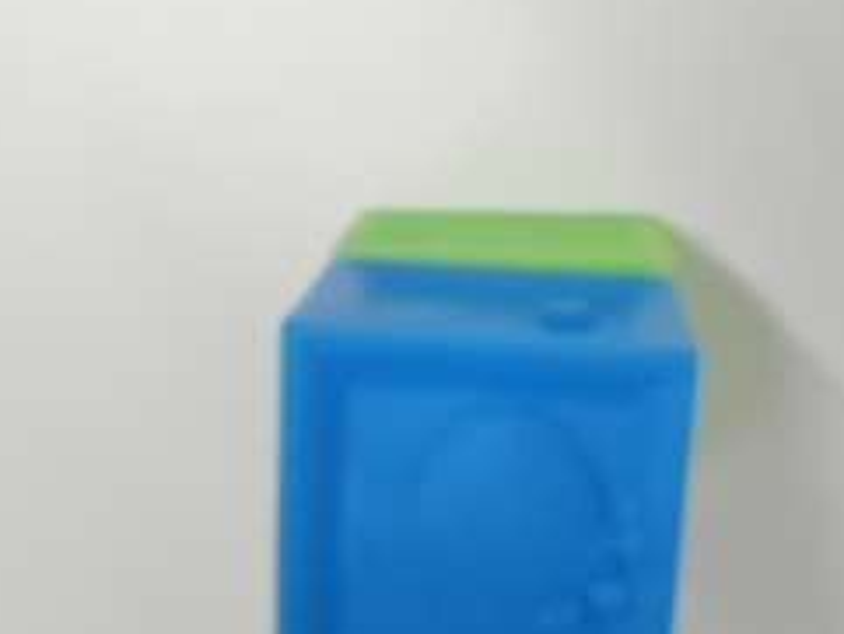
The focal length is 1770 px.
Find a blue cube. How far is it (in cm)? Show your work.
Position in the image: (485, 453)
Edge pixels: (286, 465), (685, 491)
Apparent size = √((685 − 286)² + (491 − 465)²) = 400 px
Physical size ≈ 5.3 cm
Depth = focal length × physical size / apparent size = 1770 × 5.3 / 400 = 23.5 cm
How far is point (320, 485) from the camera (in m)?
0.23
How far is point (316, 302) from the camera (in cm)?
24.0
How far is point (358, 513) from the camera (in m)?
0.24
